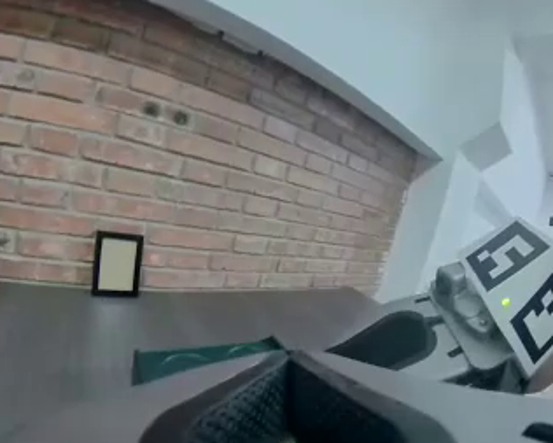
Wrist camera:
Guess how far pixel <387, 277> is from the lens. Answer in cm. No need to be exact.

125 cm.

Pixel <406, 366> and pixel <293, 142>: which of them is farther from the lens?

Pixel <293, 142>.

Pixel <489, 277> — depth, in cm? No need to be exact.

15 cm.

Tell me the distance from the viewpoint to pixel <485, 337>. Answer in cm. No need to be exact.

14 cm.

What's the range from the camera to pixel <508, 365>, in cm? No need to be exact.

12 cm.

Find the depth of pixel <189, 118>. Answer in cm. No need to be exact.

62 cm.

